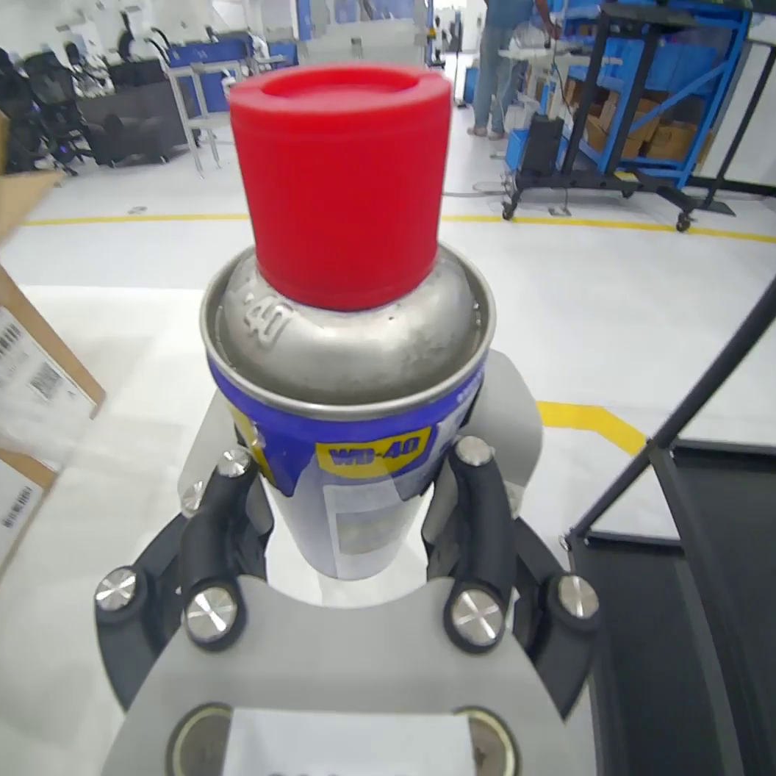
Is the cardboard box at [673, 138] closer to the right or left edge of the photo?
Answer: right
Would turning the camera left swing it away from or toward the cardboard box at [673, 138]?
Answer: away from
